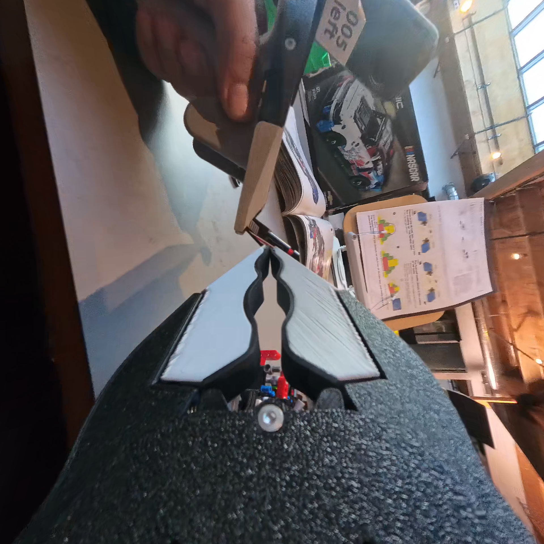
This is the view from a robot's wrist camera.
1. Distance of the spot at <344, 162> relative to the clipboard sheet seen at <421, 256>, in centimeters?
33.3 cm
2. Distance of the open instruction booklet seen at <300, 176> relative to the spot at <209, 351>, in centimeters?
32.3 cm
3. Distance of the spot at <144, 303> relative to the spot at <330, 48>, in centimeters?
22.7 cm
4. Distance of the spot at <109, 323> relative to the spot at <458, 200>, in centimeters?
81.4 cm
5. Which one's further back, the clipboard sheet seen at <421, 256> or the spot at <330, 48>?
the clipboard sheet seen at <421, 256>
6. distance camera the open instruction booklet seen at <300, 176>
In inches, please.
13.4 in
